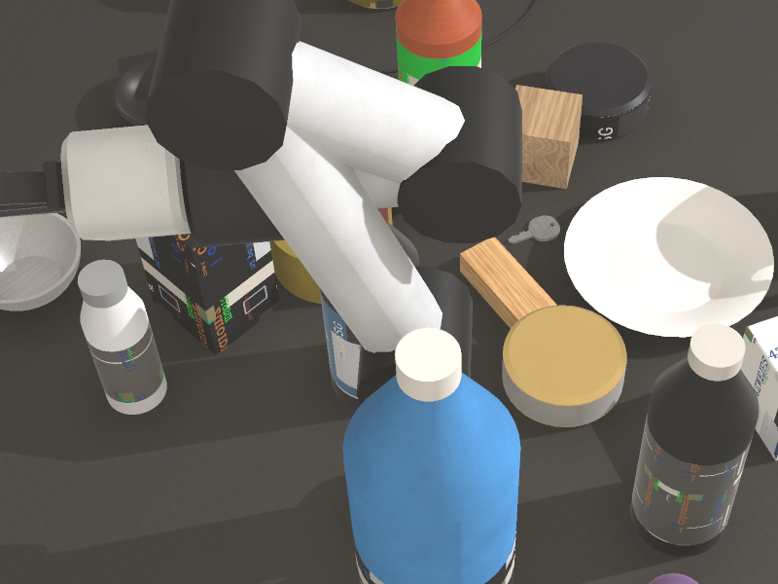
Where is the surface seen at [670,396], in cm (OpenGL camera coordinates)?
(16.2, -6.0, -81.9)

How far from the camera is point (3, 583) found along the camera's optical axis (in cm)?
92.8

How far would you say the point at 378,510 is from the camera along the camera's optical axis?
68.5cm

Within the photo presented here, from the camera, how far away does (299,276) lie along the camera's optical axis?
41.03 inches

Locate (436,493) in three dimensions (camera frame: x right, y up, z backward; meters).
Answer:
(0.022, -0.095, -0.671)

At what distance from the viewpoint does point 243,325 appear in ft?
3.405

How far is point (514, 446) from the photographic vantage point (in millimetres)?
698

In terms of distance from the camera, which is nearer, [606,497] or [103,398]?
[606,497]

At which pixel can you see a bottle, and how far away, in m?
(120, 339), 0.937 m

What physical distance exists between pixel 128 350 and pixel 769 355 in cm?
42.0

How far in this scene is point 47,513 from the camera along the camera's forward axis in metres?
0.959

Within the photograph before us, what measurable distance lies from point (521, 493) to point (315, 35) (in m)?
0.486

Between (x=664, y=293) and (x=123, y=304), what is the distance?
39.3cm

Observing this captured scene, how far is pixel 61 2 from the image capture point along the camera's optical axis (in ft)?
4.215

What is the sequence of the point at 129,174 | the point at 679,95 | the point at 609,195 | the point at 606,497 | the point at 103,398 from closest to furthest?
the point at 129,174
the point at 606,497
the point at 103,398
the point at 609,195
the point at 679,95

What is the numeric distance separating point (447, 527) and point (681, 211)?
484mm

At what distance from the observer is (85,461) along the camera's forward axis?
98.3 cm

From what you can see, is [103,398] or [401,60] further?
[401,60]
